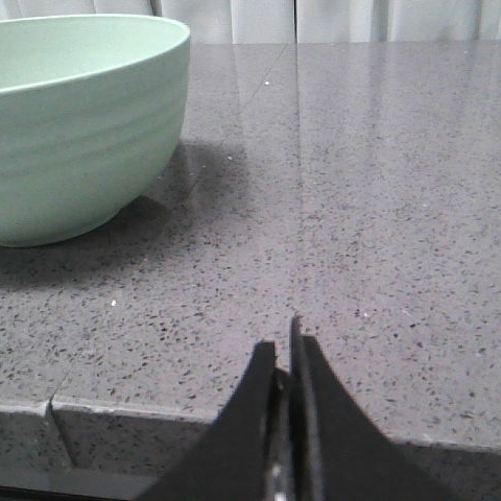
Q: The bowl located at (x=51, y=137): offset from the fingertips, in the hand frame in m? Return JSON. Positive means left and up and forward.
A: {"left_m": 0.096, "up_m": 0.035, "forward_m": 0.115}
